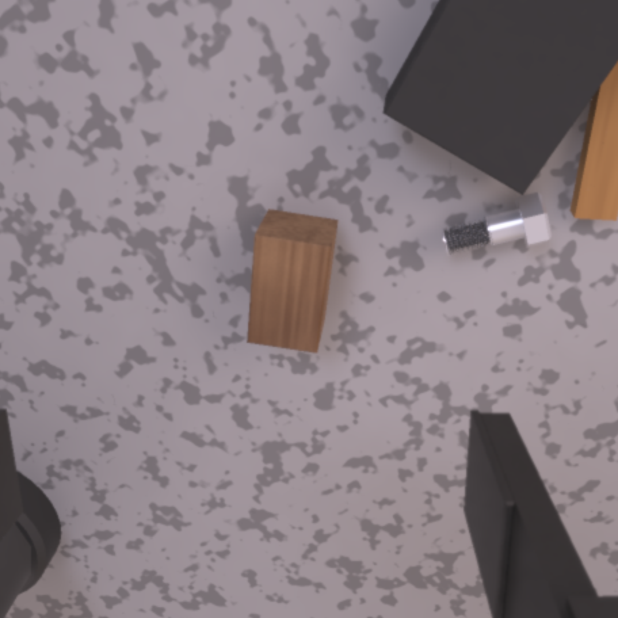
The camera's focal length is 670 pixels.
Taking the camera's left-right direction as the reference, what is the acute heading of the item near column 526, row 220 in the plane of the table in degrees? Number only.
19

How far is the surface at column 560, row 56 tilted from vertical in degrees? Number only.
90

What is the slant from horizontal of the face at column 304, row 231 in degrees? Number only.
90

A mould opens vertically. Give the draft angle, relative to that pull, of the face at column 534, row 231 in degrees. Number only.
89

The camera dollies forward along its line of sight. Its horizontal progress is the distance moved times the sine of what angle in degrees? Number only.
30

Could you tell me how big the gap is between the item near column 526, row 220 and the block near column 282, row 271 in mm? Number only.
41

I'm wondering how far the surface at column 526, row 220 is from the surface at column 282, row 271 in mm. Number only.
93

